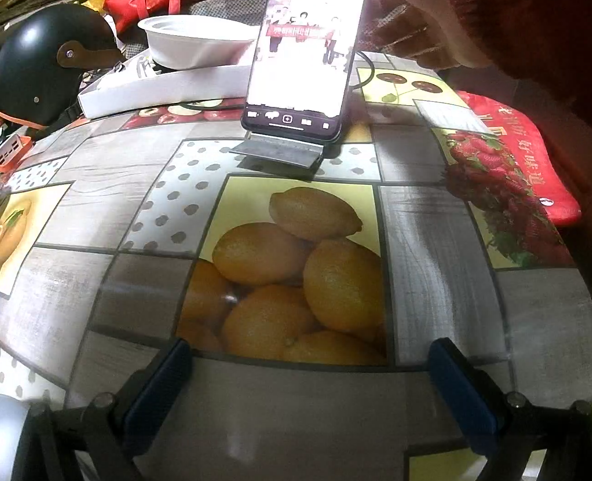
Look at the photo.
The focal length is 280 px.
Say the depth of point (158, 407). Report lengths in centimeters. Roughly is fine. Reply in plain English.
The camera sees point (158, 407) at a depth of 7 centimeters.
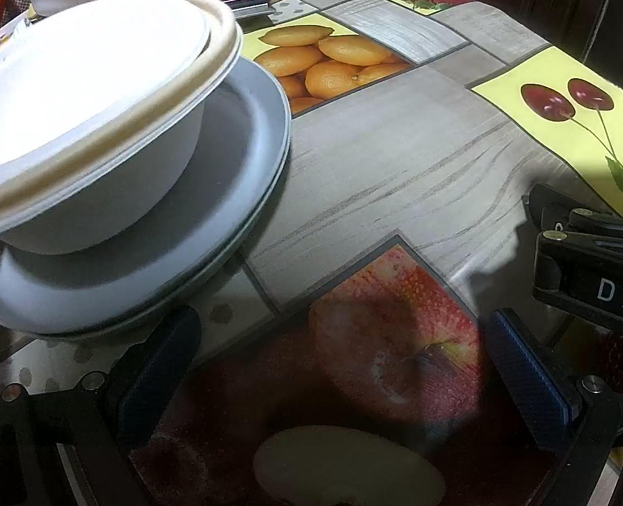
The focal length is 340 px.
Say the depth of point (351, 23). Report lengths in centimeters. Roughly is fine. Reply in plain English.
The camera sees point (351, 23) at a depth of 22 centimeters.
